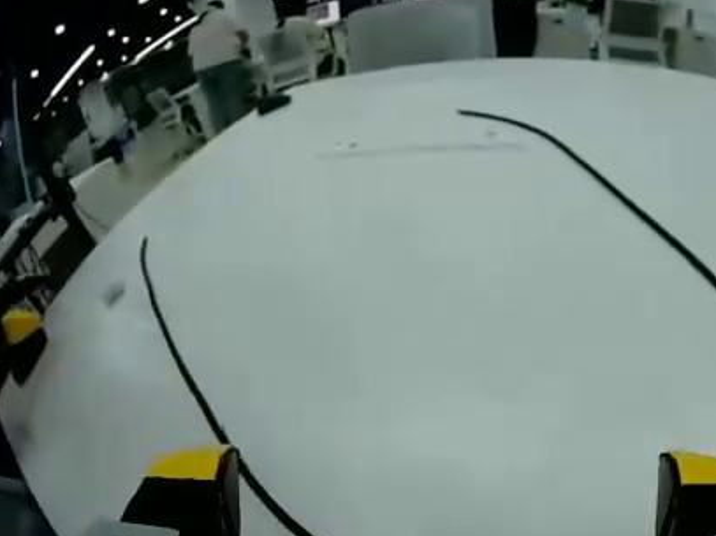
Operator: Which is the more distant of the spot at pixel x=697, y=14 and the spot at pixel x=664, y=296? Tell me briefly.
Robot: The spot at pixel x=697, y=14 is deeper.
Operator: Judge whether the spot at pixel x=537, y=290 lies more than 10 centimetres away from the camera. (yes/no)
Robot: yes
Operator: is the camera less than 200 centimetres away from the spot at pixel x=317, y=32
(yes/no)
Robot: no
